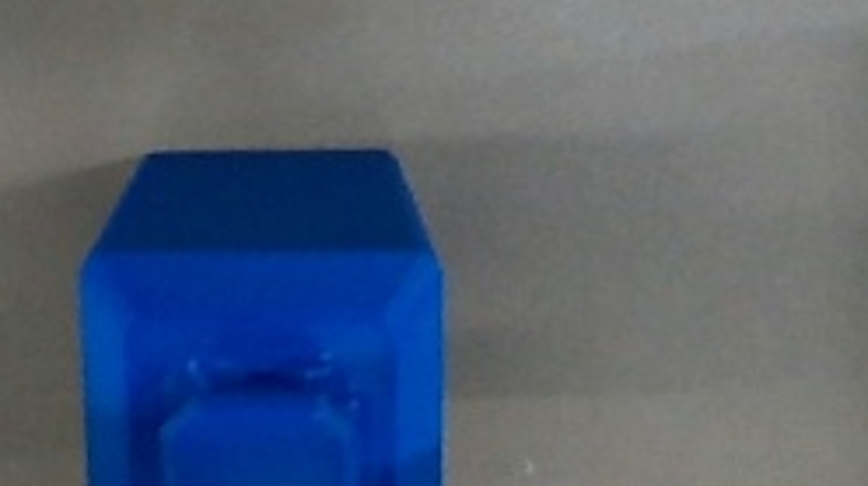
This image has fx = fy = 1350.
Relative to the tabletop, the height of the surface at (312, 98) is 0 cm.
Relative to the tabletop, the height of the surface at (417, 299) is 7 cm.
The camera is 24 cm above the tabletop.
